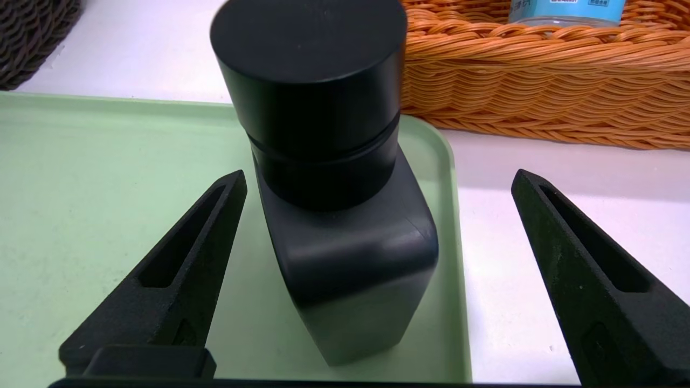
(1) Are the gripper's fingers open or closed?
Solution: Open
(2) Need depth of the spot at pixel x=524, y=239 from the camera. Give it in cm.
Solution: Approximately 18.8 cm.
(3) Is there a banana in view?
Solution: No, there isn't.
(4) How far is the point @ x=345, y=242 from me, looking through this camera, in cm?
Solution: It's 7.5 cm away.
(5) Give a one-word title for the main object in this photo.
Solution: Bottle
